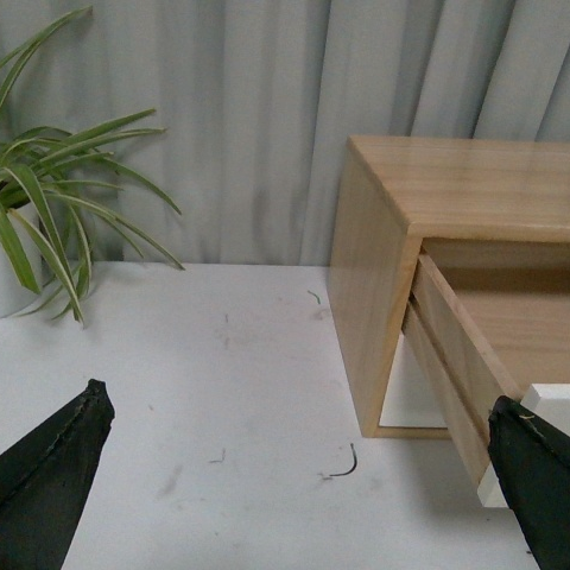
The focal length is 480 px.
Prompt: Could you work out how far sideways the hand has to go to line up with the drawer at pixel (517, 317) in inches? Round it. Return JSON. Positive means right.
Response: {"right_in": 9}

Prompt: Forward distance along the gripper's pointing direction, fingertips to the drawer in inches? Round it. Return JSON.
Response: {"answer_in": 10}

